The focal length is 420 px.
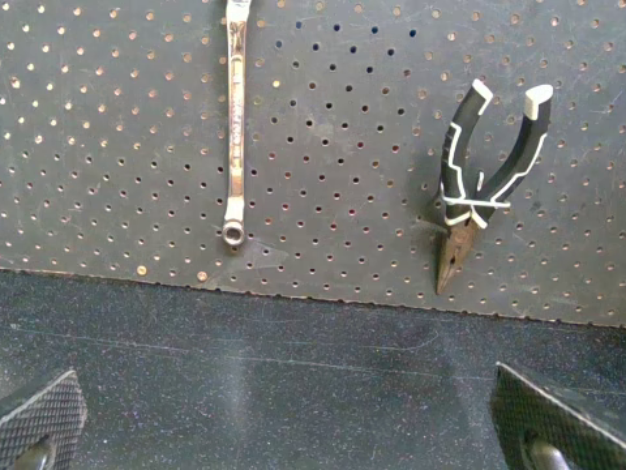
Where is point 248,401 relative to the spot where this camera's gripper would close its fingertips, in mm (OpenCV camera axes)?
(-33, 70, 170)

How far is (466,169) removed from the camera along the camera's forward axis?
324mm

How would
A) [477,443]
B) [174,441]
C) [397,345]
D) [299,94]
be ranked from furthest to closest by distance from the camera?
[397,345] > [299,94] > [477,443] > [174,441]

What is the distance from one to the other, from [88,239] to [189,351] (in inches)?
5.35

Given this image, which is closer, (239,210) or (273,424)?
(273,424)

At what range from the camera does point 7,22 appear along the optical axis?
0.926 ft

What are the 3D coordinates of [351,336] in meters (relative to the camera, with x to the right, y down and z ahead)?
(0.029, 0.078, 0.329)

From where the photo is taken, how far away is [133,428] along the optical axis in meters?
0.240

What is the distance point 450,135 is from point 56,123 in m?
0.285

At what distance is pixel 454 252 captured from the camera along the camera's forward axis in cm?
33.9

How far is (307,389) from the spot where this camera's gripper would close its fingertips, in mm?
196

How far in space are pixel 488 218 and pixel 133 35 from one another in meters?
0.281

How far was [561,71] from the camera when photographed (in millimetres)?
301

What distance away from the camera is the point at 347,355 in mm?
311

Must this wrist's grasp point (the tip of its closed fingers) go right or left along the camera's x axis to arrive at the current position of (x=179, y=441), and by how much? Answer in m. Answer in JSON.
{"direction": "left", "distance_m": 0.069}

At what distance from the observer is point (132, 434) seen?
237 mm

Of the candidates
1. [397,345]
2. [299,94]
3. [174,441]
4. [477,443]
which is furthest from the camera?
[397,345]

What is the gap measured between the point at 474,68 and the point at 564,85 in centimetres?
6.3

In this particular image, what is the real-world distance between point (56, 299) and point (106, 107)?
0.159 meters

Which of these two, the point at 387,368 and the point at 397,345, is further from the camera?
the point at 397,345

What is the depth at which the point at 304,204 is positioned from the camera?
0.332 m

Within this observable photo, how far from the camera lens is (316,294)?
0.360 metres

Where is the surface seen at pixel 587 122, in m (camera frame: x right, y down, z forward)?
(0.192, -0.079, 0.313)

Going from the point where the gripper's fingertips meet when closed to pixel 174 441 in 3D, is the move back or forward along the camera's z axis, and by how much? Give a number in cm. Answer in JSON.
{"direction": "forward", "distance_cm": 14.0}

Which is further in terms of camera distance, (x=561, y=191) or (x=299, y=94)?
(x=561, y=191)

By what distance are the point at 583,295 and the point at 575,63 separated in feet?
0.594

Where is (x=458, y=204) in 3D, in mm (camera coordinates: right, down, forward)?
(98, -21, 296)
